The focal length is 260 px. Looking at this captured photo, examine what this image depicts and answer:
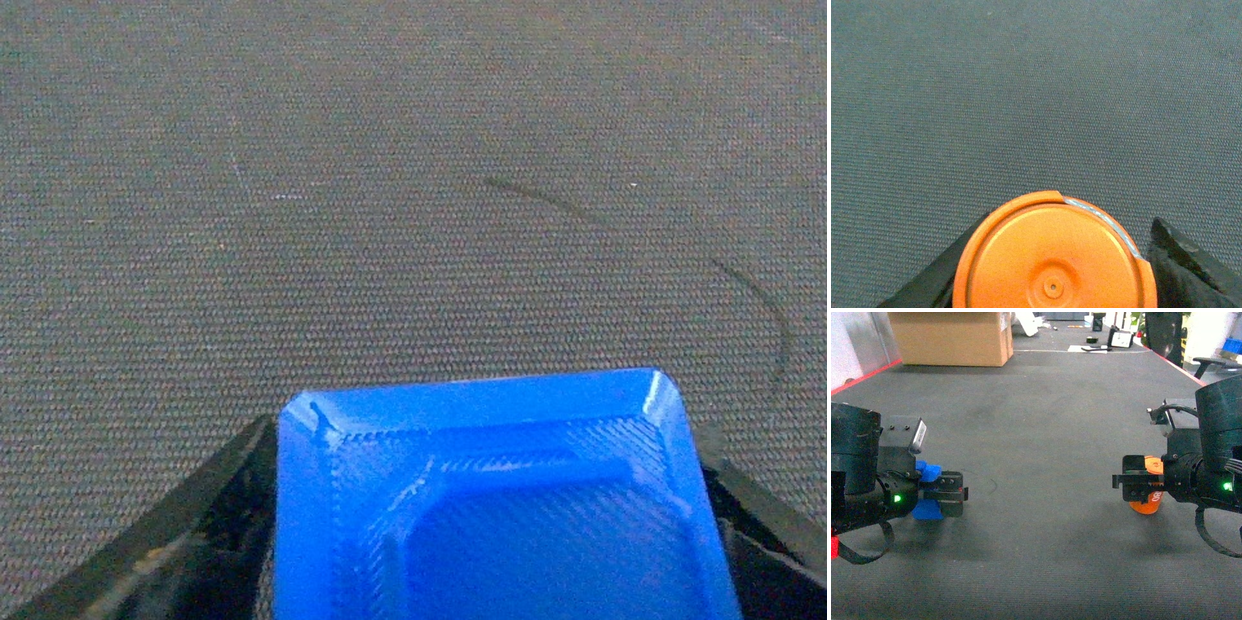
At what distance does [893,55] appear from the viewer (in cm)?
20.5

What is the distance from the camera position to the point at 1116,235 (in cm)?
6.7

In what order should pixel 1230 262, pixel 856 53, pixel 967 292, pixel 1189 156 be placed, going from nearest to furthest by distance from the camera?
pixel 967 292 → pixel 1230 262 → pixel 1189 156 → pixel 856 53

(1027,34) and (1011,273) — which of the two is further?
(1027,34)

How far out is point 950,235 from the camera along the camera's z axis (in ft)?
0.46

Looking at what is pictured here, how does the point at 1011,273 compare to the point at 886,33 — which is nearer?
the point at 1011,273

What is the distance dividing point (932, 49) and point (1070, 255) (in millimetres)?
204

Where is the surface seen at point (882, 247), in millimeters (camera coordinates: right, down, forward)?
(-86, 48, 140)

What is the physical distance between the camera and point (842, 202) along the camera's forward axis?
0.497 ft

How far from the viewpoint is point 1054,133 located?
168 mm

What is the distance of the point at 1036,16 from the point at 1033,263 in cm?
21.8

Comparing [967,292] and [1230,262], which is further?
[1230,262]

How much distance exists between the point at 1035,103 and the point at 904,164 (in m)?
0.09

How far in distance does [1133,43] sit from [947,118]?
0.509 ft

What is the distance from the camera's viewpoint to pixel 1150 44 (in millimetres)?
204

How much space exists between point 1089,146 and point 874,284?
0.14 meters

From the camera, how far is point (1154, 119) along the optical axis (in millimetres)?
172

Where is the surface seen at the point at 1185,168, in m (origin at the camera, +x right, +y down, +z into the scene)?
(0.087, 0.006, 0.155)

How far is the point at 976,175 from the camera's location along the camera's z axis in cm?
15.6

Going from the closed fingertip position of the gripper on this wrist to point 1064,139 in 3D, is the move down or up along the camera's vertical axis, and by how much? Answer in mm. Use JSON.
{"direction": "up", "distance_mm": 36}

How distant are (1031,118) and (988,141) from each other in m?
0.03

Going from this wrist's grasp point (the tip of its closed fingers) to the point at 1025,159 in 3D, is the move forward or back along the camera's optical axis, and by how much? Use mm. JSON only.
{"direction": "forward", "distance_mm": 59}

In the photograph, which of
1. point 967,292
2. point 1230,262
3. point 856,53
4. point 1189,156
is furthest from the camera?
point 856,53

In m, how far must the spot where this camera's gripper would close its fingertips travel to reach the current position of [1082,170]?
0.06

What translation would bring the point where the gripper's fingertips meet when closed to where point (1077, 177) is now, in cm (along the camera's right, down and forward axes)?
(1.2, -1.3, 5.3)

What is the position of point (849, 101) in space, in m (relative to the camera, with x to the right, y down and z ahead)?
(-0.138, -0.043, 0.185)

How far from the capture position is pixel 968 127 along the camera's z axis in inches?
6.77
